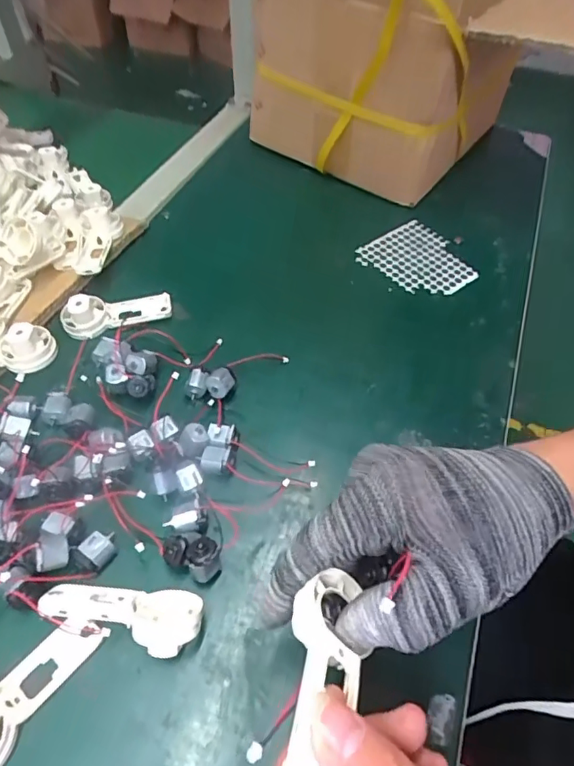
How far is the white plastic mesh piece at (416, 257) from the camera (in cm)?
53.3
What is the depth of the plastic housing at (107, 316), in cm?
45.4
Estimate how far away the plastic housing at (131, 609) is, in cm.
30.2
